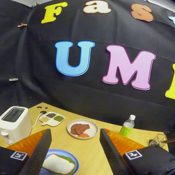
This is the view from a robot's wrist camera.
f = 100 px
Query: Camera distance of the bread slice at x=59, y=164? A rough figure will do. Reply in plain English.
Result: The bread slice at x=59, y=164 lies at roughly 290 millimeters from the camera.
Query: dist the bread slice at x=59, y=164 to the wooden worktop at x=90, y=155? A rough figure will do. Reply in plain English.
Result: From the bread slice at x=59, y=164 to the wooden worktop at x=90, y=155 it is 167 millimeters.
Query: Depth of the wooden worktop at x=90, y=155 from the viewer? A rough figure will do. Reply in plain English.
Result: In this image, the depth of the wooden worktop at x=90, y=155 is roughly 392 millimeters.
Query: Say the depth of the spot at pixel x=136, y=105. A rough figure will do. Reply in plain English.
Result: The distance from the camera to the spot at pixel x=136, y=105 is 678 millimeters.
